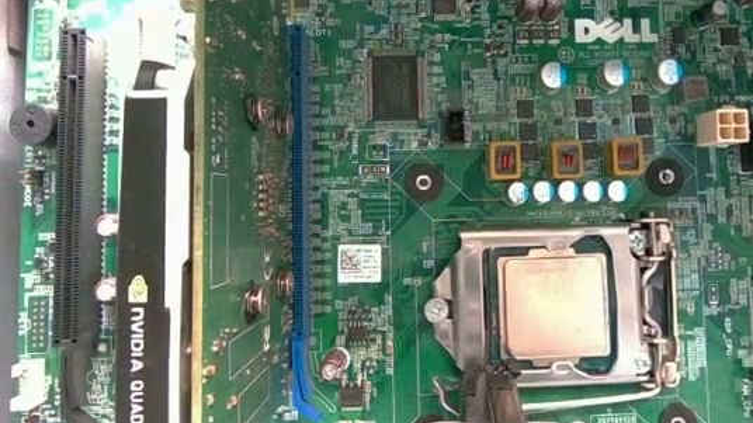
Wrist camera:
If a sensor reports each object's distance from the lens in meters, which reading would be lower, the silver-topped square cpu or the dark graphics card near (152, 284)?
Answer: the dark graphics card
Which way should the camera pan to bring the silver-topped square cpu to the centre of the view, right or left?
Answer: right
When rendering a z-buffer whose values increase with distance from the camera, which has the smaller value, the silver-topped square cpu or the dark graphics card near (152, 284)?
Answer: the dark graphics card
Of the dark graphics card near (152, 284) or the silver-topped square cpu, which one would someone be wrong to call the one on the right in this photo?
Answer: the dark graphics card
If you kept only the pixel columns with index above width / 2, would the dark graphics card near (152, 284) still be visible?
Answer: no
